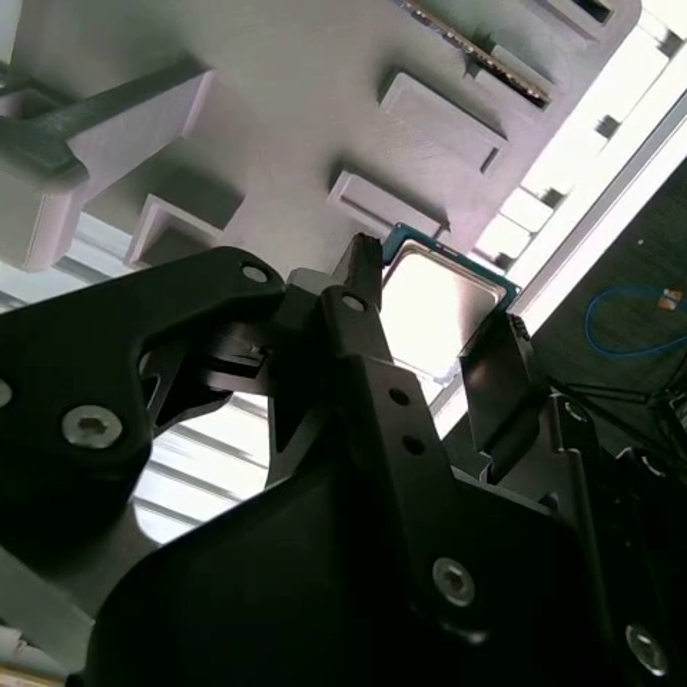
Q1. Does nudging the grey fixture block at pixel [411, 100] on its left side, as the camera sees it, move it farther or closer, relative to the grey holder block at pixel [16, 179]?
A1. Farther.

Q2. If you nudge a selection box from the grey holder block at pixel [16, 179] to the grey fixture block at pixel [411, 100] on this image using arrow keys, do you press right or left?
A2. Right.

